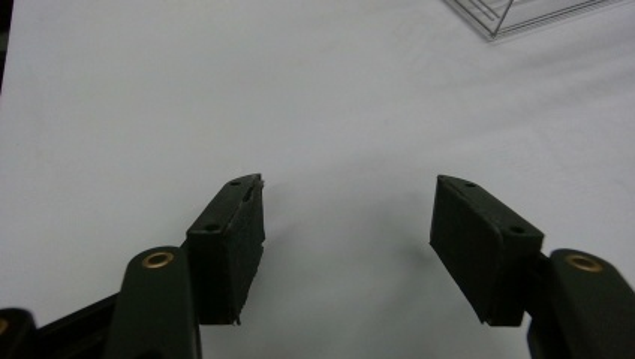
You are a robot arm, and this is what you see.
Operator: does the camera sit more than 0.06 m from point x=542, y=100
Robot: yes
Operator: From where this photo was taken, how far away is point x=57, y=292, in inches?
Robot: 4.2
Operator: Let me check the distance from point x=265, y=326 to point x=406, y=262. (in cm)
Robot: 5.1
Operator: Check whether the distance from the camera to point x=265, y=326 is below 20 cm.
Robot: yes
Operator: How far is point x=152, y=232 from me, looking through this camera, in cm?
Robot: 11.8
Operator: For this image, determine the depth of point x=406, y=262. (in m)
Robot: 0.112
